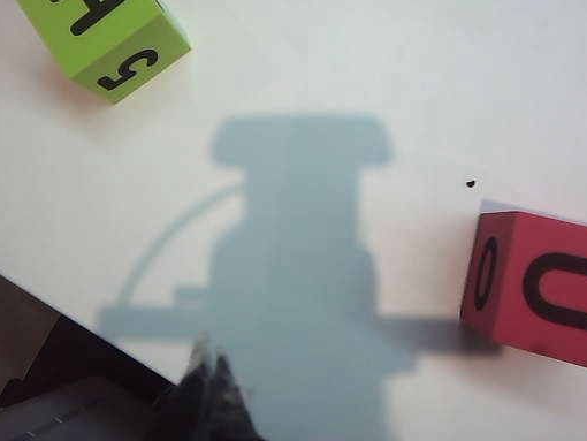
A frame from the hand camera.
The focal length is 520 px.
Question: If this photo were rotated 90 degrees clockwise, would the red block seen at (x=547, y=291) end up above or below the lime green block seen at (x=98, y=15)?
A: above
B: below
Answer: B

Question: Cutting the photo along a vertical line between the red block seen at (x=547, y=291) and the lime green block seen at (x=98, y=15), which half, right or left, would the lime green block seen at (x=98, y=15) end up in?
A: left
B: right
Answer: A

